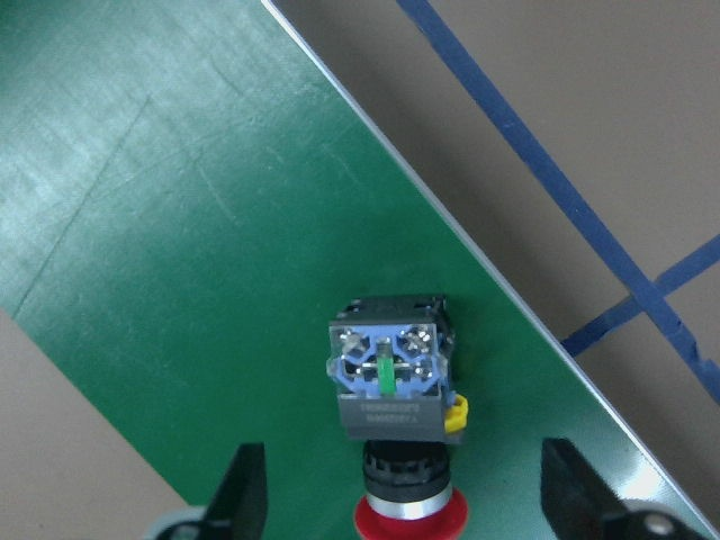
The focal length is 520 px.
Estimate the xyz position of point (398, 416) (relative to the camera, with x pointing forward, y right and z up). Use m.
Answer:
(0.160, 0.011, -0.045)

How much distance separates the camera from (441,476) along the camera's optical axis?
165 mm

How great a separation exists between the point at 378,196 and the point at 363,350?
0.168 ft

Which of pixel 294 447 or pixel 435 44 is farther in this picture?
pixel 435 44

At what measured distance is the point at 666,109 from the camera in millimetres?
219

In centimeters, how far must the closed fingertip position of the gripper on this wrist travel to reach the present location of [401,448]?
0.6

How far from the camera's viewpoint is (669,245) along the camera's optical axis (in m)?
0.230

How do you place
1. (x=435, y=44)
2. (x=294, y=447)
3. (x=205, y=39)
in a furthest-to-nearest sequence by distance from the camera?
(x=435, y=44), (x=294, y=447), (x=205, y=39)

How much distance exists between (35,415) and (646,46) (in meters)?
0.359

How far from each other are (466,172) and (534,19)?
0.068 metres

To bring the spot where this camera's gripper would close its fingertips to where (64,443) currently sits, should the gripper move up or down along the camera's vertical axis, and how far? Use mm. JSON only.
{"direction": "down", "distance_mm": 42}

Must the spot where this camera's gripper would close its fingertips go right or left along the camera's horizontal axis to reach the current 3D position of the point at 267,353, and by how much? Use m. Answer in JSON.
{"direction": "left", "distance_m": 0.046}

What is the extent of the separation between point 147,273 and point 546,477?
0.147m

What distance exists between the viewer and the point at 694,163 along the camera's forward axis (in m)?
0.222

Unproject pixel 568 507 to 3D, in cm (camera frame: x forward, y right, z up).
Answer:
(12.8, 5.1, -5.9)

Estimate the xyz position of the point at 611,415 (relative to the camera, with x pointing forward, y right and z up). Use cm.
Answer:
(17.8, 8.5, -5.0)

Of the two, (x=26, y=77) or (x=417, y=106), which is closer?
(x=26, y=77)

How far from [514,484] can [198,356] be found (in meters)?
0.124

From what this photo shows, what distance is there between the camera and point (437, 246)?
0.572ft

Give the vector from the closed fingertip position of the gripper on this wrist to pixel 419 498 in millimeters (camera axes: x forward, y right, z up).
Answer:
(3, 6, -14)

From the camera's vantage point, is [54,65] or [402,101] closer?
[54,65]

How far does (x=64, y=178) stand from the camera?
18.6 cm

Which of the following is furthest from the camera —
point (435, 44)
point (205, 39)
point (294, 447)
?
point (435, 44)

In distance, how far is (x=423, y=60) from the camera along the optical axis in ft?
0.746

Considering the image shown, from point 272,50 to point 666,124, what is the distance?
166 mm

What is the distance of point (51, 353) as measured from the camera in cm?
20.0

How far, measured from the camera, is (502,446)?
0.611 feet
